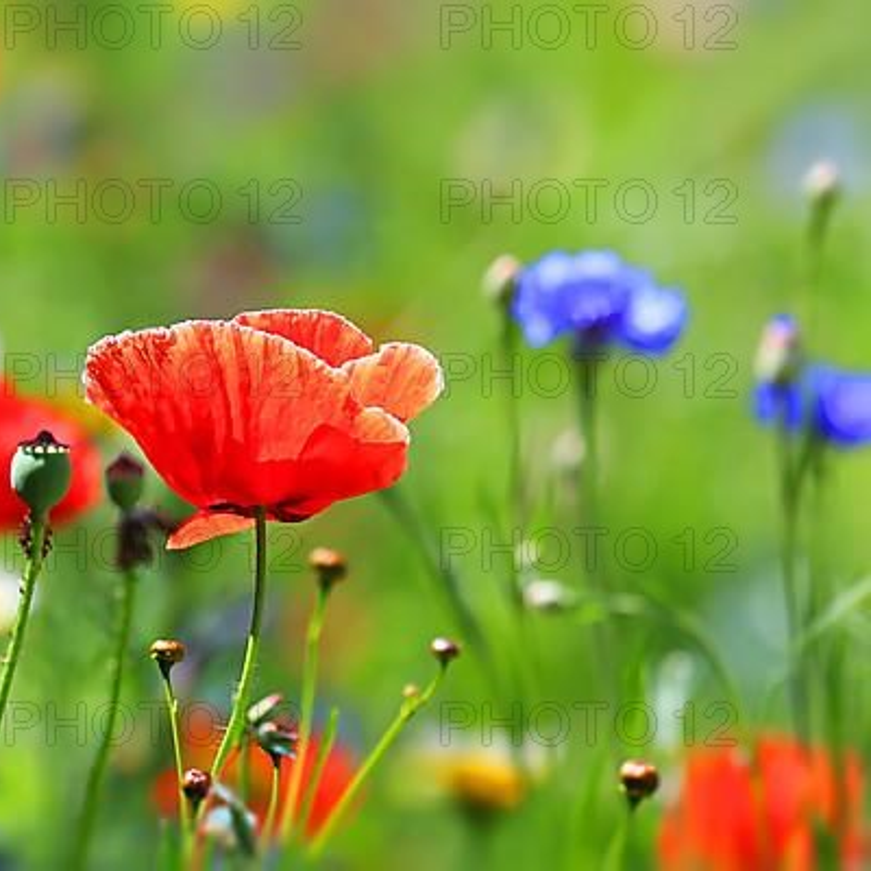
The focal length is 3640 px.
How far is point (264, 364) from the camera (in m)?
0.615
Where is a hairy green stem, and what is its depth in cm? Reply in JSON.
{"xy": [251, 649], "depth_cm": 60.6}
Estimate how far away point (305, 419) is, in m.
0.618
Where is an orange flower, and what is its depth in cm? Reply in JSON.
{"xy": [264, 410], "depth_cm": 61.8}
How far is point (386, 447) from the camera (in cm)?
61.6
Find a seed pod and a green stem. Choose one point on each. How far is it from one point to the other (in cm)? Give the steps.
Seed pod: pixel (40, 473), depth ≈ 61.4 cm
Green stem: pixel (593, 510), depth ≈ 82.0 cm
Gap across the image ≈ 11.5 cm
Depth gap = 82.0 − 61.4 = 20.6 cm
Distance = √(gap across the image² + depth gap²) = √(11.5² + 20.6²) = 23.6 cm
